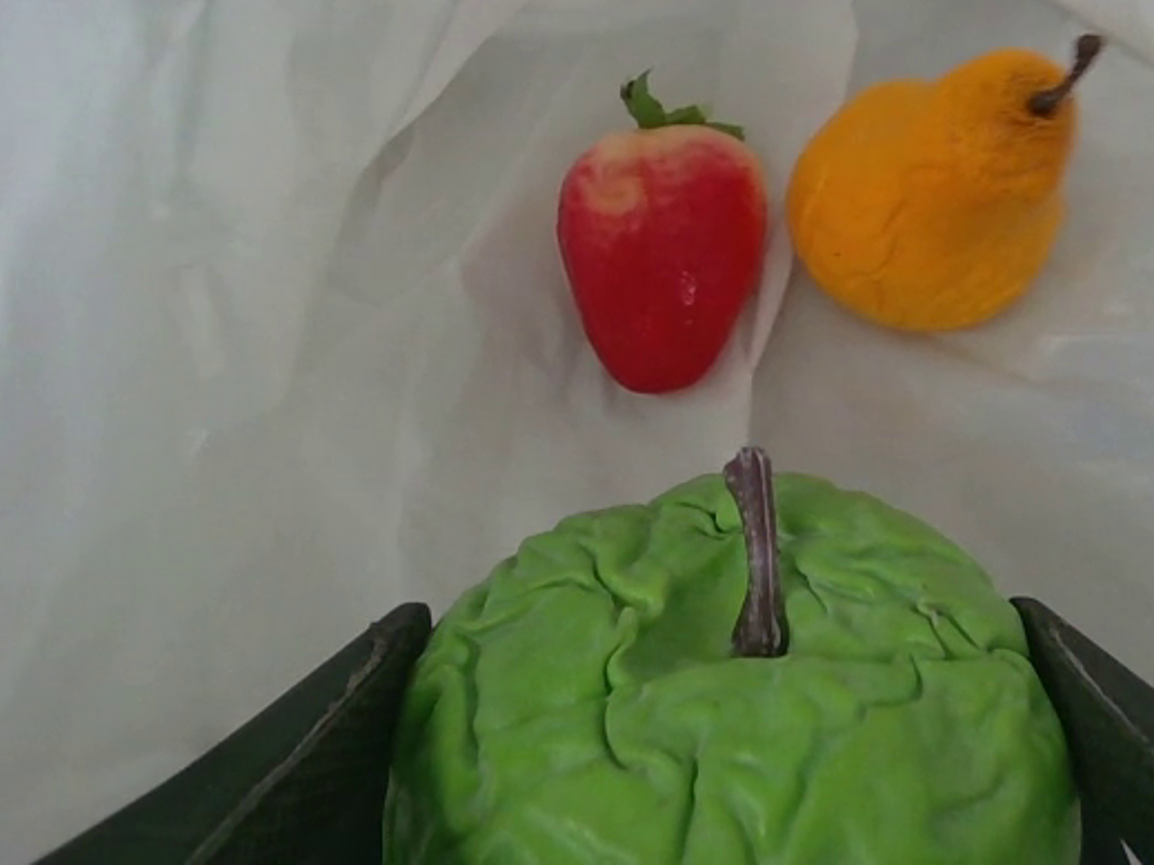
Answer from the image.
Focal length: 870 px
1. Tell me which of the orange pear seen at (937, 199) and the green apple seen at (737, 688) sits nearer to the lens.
Looks like the green apple.
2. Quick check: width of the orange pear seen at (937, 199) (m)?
Approximately 0.069 metres.
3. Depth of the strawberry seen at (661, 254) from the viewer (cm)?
It's roughly 22.3 centimetres from the lens.
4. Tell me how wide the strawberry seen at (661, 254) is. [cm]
5.8 centimetres or so.
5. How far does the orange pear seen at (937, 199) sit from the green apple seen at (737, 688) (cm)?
Somewhere around 14.7 centimetres.
